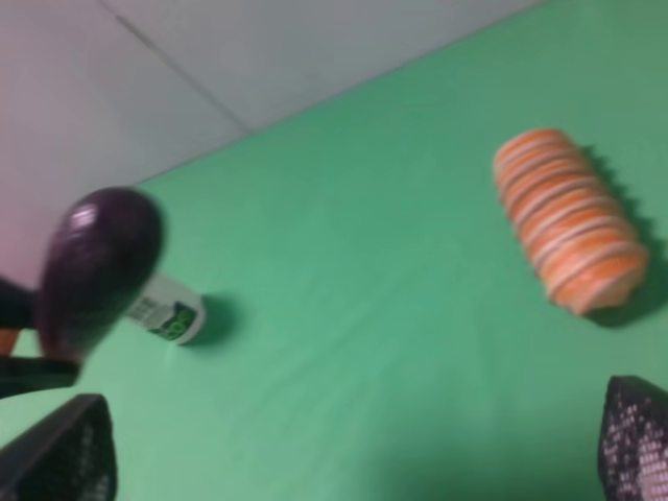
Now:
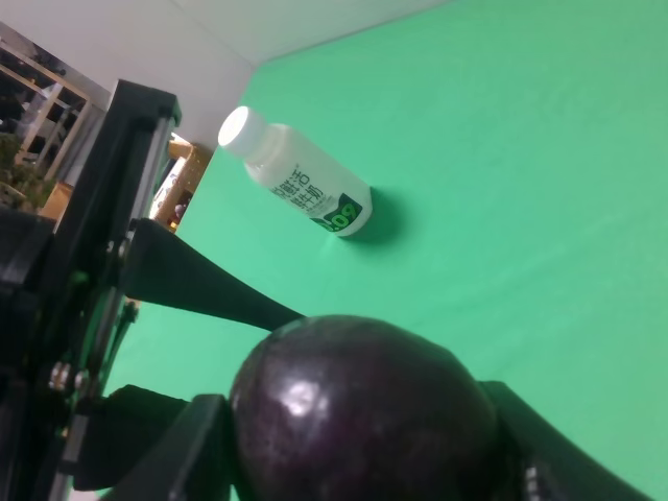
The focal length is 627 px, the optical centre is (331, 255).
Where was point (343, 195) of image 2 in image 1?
[178, 302]
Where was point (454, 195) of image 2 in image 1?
[276, 286]
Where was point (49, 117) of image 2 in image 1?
out of view
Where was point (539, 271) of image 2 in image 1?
[354, 329]
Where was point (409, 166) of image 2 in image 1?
[233, 271]
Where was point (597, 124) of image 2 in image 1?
[375, 211]
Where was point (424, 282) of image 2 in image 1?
[263, 363]
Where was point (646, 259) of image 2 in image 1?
[428, 300]
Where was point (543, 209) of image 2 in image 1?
[348, 281]
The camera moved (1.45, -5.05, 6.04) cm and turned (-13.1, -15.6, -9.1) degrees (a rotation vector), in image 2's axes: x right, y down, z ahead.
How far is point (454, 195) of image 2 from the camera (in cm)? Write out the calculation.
Match in image 1: (276, 286)
Lens distortion: small
Without the rotation = (276, 286) rotated by (13.1, 15.6, 9.1) degrees = (456, 145)
Shift in y = 145 - 195 = -50 px
Pixels from centre = 145 - 255 = -110 px
Depth = (focal length * move down - pixels from centre * move ahead) / shift = (627 * (-5.05) - (-110) * 6.04) / (-50) = (-3166.35 - (-664.4)) / (-50) = -2501.95 / (-50) = 50.0 cm
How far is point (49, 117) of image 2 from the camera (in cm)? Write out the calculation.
Match in image 1: out of view, so can't triangulate
Depth ≈ 409.5 cm
